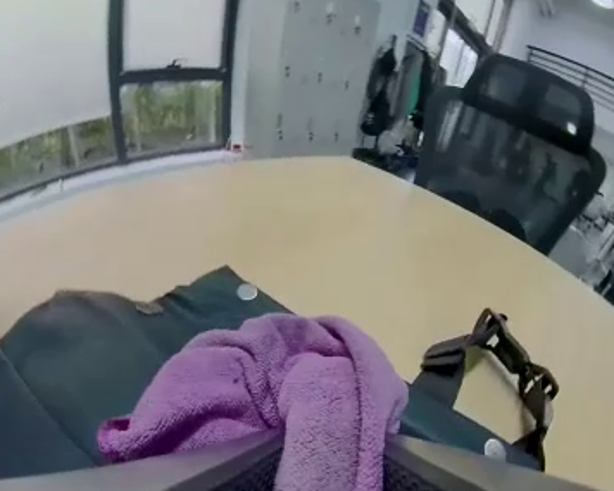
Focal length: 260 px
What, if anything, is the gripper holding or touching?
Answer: A purple towel
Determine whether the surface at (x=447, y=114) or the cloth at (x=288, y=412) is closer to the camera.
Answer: the cloth at (x=288, y=412)
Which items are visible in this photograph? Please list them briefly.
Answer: Towel, dark green fabric item, black strap, table, office chair, lockers, windows
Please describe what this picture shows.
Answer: The picture shows a purple towel and a dark green fabric item with a black buckled strap on a pale wooden table, with an office chair, lockers and windows in the background.
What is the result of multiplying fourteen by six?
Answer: Eighty-four
